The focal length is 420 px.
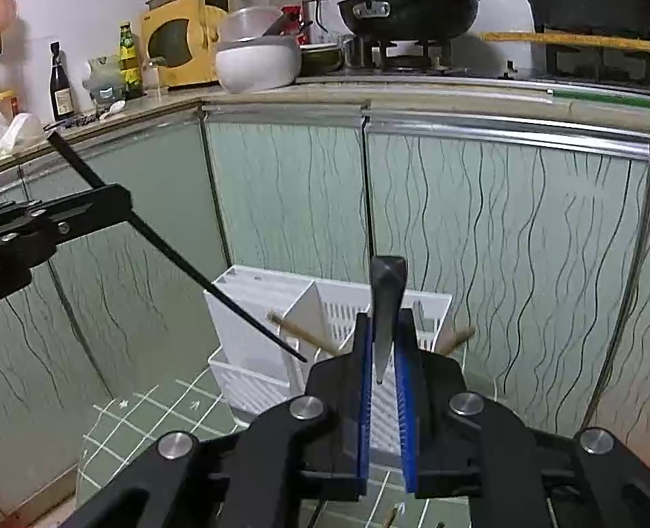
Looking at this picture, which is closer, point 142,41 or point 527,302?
point 527,302

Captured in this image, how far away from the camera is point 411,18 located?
721 millimetres

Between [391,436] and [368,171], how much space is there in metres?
0.451

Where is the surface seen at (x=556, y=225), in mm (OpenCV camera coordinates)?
(322, -49, 524)

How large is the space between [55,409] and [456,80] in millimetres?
1046

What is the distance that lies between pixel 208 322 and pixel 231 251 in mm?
204

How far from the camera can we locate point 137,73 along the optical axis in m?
1.204

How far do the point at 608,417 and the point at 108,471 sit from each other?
2.512 feet

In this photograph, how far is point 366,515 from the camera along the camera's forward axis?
0.364 metres

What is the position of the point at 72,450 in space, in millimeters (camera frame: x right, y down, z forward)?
(-617, 456, 806)

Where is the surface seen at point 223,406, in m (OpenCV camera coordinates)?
(-0.136, 0.187, 0.520)

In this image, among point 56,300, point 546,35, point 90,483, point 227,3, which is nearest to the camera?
point 90,483

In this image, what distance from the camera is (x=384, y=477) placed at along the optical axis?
0.401 m

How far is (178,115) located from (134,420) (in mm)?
658

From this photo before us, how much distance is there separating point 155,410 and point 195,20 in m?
1.028

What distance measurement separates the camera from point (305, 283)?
1.378ft

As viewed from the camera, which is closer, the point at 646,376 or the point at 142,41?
the point at 646,376

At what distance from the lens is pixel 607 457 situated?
0.191 ft

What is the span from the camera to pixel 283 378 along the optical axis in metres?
0.412

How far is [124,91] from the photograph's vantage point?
1.173m

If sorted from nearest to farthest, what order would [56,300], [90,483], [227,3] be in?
1. [90,483]
2. [56,300]
3. [227,3]

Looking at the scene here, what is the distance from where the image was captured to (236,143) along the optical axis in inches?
34.41

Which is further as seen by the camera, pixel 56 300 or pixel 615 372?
pixel 56 300
